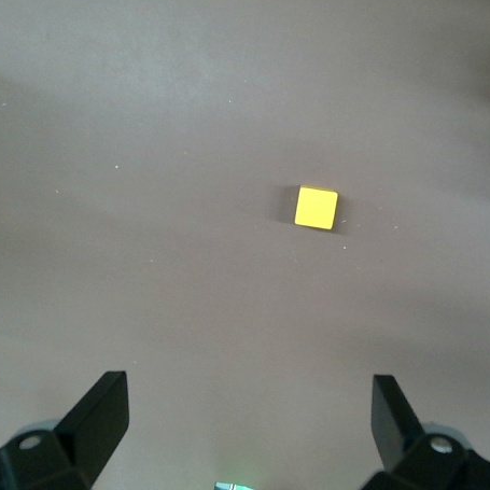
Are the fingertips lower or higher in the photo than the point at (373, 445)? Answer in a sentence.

The fingertips are higher in the photo.

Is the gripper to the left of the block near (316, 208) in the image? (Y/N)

Y.

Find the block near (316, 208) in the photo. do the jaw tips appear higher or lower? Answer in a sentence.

In the photo, the jaw tips appear lower than the block near (316, 208).

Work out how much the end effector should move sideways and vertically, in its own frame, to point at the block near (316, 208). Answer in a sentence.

To line the gripper up with the block near (316, 208) in its own frame, it should move 0.062 m to the right and 0.046 m up.

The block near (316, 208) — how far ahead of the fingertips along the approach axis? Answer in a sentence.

The approach depth from the fingertips to the block near (316, 208) is about 0.415 m.

